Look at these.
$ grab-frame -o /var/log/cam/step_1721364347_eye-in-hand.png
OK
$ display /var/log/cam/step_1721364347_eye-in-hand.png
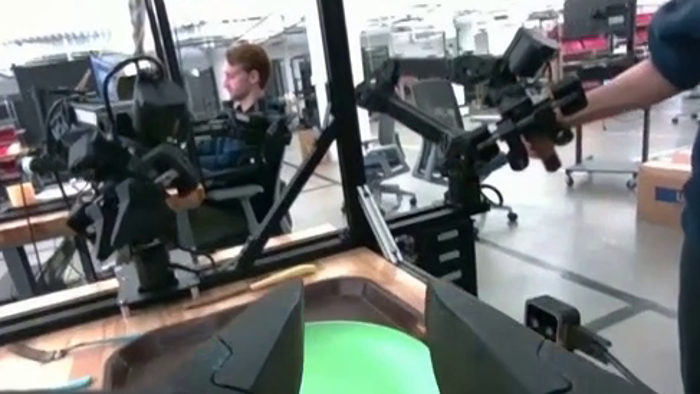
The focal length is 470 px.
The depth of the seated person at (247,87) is 1.8 m.
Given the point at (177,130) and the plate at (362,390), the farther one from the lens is the point at (177,130).
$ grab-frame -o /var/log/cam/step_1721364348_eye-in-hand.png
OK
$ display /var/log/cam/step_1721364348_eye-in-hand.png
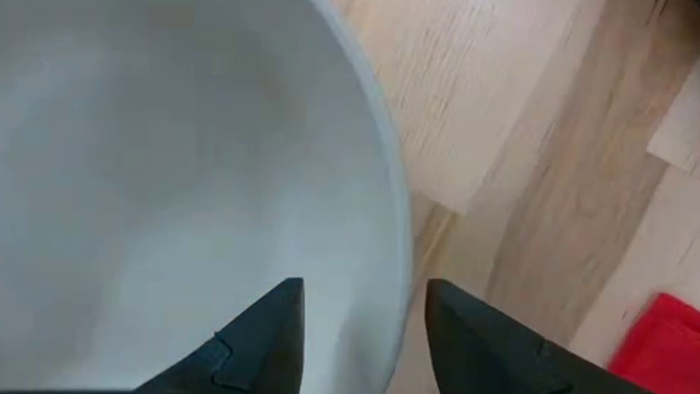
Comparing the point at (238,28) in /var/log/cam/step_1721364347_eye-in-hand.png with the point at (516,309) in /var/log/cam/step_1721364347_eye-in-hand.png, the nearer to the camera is the point at (516,309) in /var/log/cam/step_1721364347_eye-in-hand.png.
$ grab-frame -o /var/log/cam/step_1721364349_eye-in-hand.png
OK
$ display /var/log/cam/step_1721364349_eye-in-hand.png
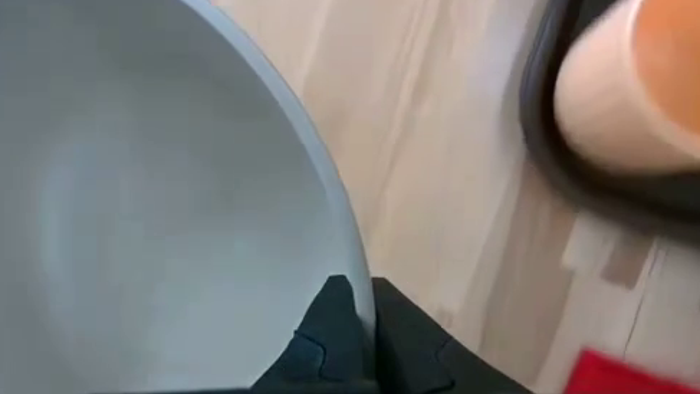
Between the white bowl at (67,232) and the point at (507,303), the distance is 0.2 m.
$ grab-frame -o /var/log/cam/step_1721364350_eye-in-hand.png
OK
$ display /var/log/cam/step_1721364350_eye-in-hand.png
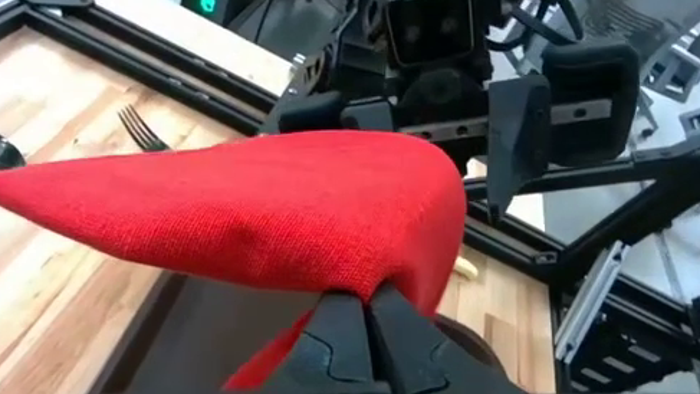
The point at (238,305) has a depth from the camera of 0.4 m.
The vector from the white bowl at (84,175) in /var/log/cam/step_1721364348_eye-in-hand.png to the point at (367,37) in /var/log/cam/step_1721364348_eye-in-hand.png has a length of 0.1 m.
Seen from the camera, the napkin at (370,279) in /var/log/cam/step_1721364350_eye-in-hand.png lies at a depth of 0.1 m.
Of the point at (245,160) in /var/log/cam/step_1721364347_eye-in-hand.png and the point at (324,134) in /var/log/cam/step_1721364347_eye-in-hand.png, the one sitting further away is the point at (245,160) in /var/log/cam/step_1721364347_eye-in-hand.png.
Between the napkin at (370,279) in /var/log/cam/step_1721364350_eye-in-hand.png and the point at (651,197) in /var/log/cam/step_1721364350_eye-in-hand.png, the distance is 0.5 m.
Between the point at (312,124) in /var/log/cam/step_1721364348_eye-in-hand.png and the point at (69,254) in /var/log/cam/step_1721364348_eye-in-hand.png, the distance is 0.1 m.
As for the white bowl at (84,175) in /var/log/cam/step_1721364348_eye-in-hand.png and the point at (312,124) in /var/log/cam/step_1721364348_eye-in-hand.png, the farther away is the white bowl at (84,175) in /var/log/cam/step_1721364348_eye-in-hand.png.
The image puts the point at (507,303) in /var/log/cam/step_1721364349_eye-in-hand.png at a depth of 0.3 m.
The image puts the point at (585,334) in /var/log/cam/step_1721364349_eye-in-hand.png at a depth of 0.3 m.
